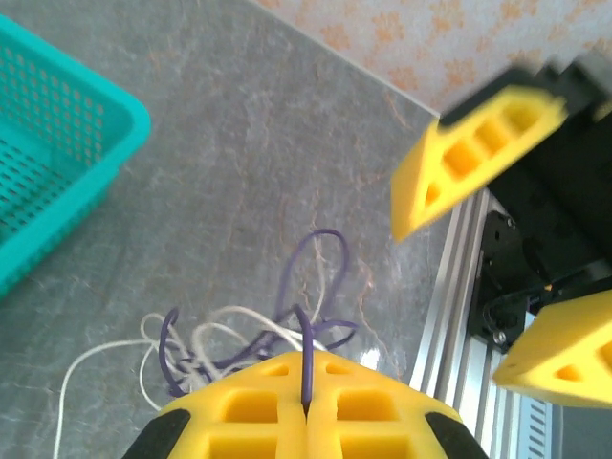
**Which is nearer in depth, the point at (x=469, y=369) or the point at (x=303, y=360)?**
The point at (x=303, y=360)

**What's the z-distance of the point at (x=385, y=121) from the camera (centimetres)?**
55.6 centimetres

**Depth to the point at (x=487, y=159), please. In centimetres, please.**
11.9 centimetres

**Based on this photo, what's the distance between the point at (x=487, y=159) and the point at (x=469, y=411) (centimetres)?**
35.5 centimetres

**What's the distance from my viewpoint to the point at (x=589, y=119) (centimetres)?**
13.6 centimetres

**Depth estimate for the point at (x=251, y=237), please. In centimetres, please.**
39.6 centimetres

